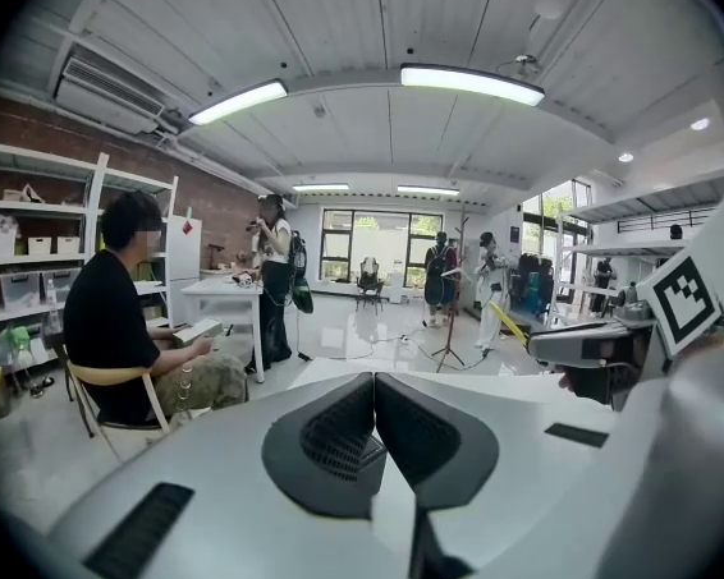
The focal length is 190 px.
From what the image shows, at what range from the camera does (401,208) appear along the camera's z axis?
417.7 centimetres

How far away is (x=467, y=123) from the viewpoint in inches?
65.30

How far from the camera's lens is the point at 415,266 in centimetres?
435.6

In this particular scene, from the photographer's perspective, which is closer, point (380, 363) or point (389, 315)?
point (380, 363)

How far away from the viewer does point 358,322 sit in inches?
124.49

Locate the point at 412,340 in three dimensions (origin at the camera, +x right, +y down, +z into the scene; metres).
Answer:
(0.693, 0.716, 2.576)

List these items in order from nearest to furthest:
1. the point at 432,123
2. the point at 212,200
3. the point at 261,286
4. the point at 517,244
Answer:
the point at 261,286
the point at 432,123
the point at 212,200
the point at 517,244

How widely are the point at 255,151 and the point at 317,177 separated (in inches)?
55.91

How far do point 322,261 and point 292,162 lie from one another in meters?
2.300

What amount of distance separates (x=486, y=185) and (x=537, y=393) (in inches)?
163.24

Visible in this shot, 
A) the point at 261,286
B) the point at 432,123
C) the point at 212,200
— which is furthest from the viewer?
the point at 212,200

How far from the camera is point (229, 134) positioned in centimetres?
204.7

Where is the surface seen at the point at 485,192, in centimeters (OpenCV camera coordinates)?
(262.8, -207.9, 337.1)

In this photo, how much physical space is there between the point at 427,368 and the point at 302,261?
5.381 feet

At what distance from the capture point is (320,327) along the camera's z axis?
9.292ft

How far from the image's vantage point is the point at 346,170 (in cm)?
310.0

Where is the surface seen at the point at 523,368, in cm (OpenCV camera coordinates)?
(182.9, 93.8, 171.2)

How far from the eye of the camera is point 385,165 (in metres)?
2.973

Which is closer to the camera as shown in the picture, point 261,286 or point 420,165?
point 261,286

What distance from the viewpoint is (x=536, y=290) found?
3.537 metres

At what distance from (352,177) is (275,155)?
1532mm

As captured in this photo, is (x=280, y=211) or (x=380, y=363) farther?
(x=380, y=363)

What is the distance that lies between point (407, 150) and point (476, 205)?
254.0cm
